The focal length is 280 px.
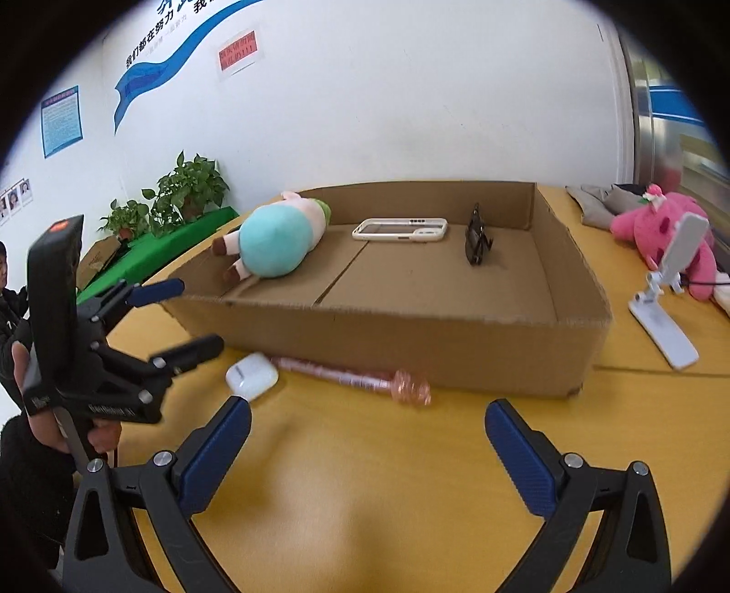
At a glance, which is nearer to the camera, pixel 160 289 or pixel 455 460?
pixel 455 460

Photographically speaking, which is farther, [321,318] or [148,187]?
[148,187]

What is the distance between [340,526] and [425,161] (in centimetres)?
96.6

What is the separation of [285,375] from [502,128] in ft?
2.96

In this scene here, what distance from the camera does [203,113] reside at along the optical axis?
36.20 inches

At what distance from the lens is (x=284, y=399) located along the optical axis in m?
0.22

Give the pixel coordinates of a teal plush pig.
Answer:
(274,242)

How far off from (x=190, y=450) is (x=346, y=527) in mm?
111

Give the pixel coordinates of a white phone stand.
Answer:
(664,332)

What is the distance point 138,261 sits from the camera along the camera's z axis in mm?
835

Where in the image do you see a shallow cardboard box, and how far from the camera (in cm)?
(411, 347), 17.1 cm

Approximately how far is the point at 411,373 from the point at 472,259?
0.20 metres

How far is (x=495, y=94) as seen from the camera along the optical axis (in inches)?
23.23

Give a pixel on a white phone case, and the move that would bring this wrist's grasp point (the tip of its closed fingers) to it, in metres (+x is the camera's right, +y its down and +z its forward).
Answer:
(399, 230), offset (0.052, -0.173, 0.309)

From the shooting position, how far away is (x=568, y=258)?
0.20m

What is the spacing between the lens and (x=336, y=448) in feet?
0.58

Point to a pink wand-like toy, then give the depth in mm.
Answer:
(356, 379), 211 mm

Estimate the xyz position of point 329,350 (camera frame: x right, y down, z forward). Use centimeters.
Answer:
(-2.7, 2.6, 20.5)

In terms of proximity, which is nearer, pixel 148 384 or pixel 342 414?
pixel 148 384

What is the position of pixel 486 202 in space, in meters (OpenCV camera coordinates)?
(0.193, -0.181, 0.398)

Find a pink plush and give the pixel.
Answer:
[666, 233]

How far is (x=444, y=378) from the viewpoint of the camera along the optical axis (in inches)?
7.27

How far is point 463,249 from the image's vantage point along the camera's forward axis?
1.202 ft
